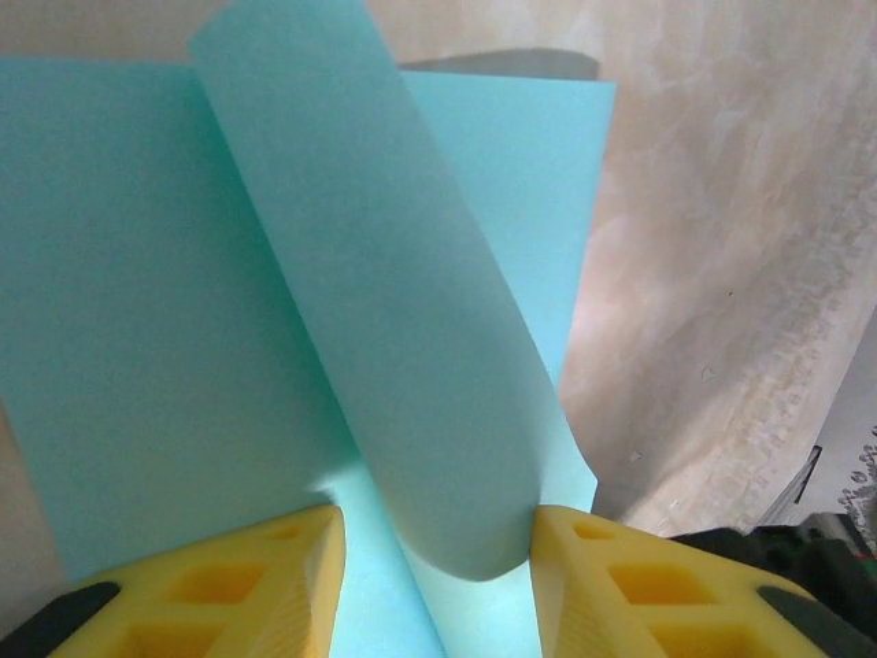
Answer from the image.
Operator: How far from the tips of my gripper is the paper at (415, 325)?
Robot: 4.1cm.
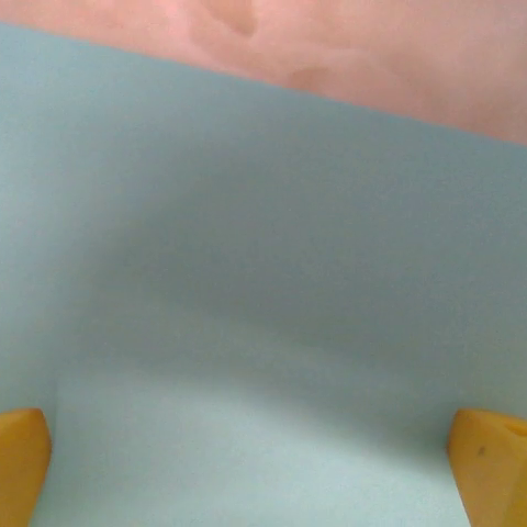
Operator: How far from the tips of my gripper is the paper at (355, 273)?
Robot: 4.1cm.
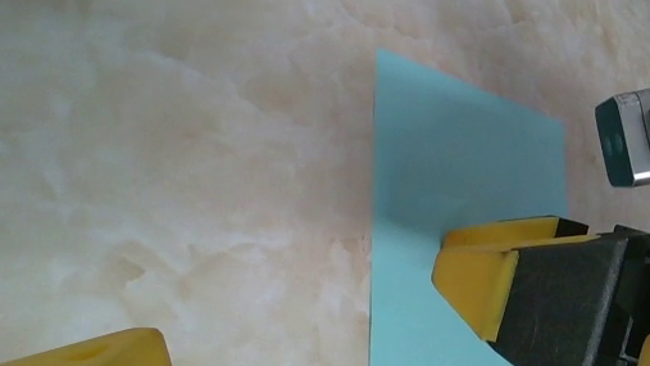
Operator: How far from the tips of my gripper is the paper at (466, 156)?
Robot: 21.8cm.
